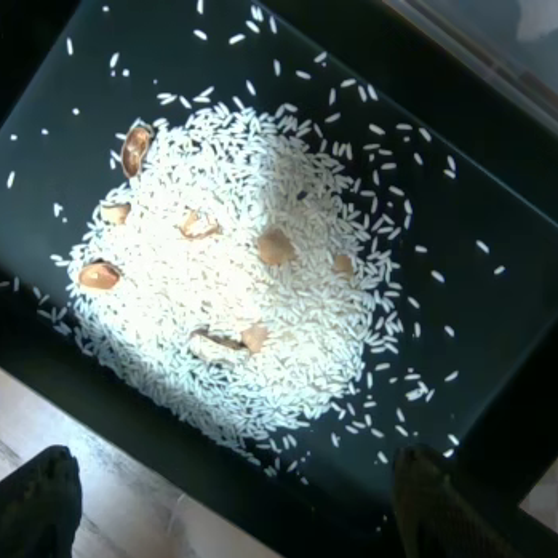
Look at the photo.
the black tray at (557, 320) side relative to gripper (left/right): right
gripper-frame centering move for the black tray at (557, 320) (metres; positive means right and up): (0.15, -0.04)
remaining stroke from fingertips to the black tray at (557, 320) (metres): 0.13
